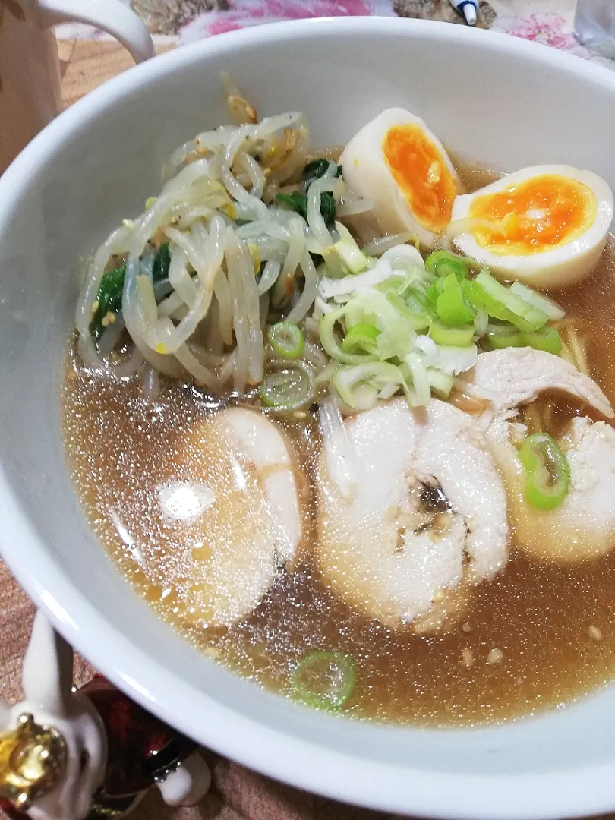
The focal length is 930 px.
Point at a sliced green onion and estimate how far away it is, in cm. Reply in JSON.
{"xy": [366, 383], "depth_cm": 29.7}
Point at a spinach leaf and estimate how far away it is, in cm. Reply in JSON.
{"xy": [117, 288], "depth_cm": 28.9}
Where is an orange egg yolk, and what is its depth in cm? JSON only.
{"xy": [534, 215], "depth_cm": 33.4}
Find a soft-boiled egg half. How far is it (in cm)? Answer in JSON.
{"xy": [402, 174], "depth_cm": 32.7}
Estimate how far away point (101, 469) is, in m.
0.28
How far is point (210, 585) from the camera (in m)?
0.27
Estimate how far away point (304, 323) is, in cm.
30.6
